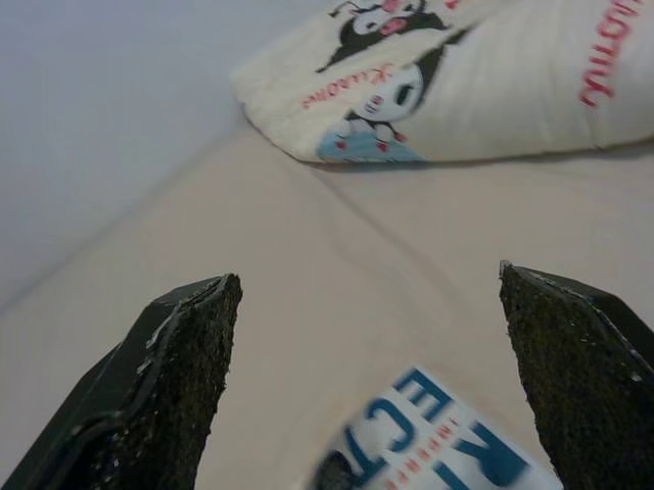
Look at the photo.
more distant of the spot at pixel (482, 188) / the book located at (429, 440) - The spot at pixel (482, 188).
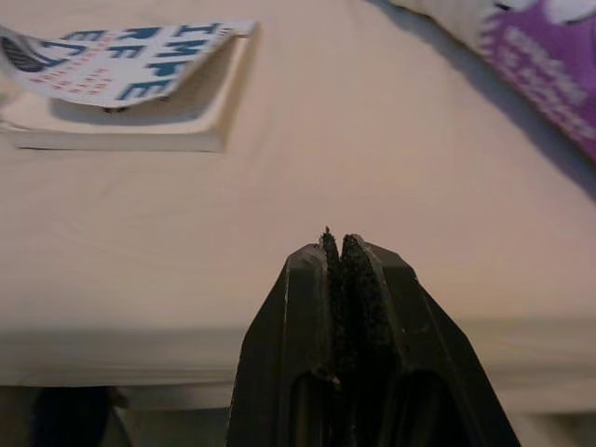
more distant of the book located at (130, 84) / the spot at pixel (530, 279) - The book located at (130, 84).
